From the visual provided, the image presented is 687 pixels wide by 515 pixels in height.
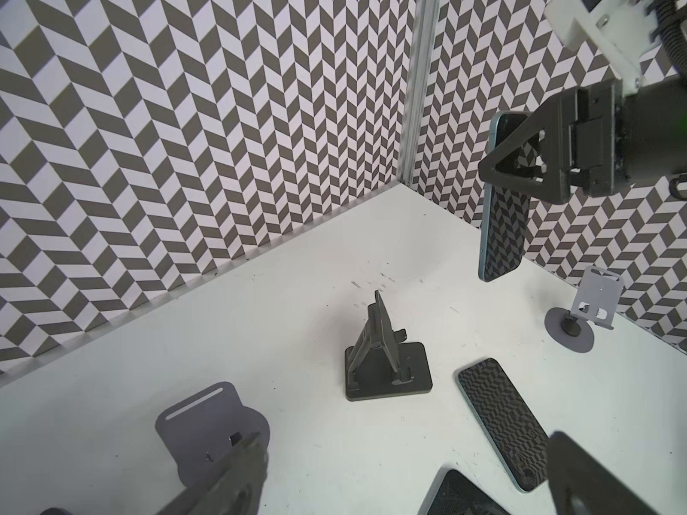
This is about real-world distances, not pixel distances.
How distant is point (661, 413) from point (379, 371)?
409 millimetres

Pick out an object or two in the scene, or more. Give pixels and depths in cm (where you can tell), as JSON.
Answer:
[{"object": "black phone stand", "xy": [381, 356]}, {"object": "teal-edged phone", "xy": [504, 232], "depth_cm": 25.7}]

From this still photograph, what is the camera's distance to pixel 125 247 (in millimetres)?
448

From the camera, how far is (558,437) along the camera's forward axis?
0.230 ft

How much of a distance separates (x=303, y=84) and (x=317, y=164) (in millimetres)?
125

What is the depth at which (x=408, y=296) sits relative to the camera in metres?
0.47

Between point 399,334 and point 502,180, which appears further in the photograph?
point 399,334

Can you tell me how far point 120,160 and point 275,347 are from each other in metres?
0.27

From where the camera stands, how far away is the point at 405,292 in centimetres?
48.3

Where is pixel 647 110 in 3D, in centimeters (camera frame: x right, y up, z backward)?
(18.9, 8.8, -15.2)

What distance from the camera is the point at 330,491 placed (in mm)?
295

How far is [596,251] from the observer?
0.48 meters

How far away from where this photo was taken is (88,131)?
376 mm

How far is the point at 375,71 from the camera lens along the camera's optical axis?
557 mm

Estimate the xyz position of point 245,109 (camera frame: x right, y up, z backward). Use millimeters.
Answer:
(-127, 191, -455)

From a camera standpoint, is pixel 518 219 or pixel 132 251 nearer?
pixel 518 219

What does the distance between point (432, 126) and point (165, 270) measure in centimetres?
58.2

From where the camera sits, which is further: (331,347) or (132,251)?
(132,251)
